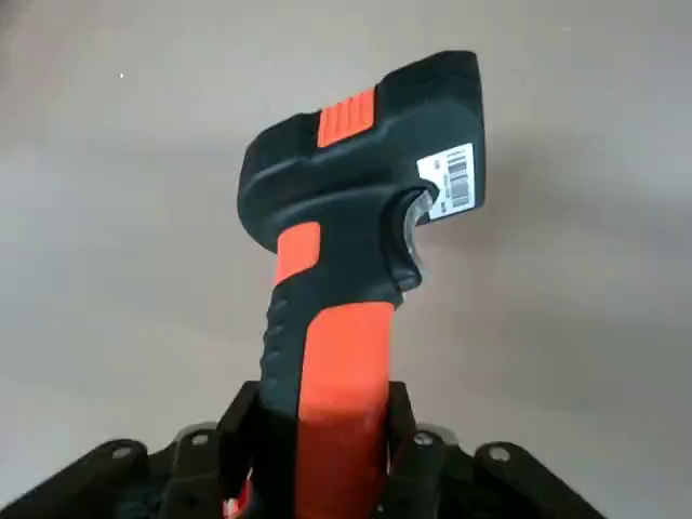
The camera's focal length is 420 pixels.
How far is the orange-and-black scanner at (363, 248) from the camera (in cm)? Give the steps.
True size ≈ 12.6 cm
Endpoints: (358, 94), (373, 498)
Apparent size = √((373 - 358)² + (498 - 94)²) = 404 px
Depth = focal length · true size / apparent size = 420 · 12.6 / 404 = 13.1 cm
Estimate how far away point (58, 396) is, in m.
0.459
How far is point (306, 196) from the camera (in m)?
0.141
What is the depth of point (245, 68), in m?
0.324
